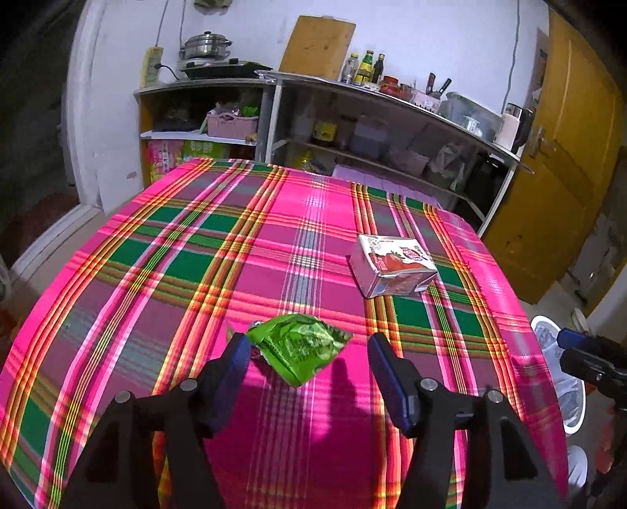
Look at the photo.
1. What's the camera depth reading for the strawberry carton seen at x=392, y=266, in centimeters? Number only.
20.4
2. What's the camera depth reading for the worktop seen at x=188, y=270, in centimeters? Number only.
19.5
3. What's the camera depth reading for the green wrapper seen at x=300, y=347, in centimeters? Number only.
13.2
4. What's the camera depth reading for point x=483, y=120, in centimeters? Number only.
73.9
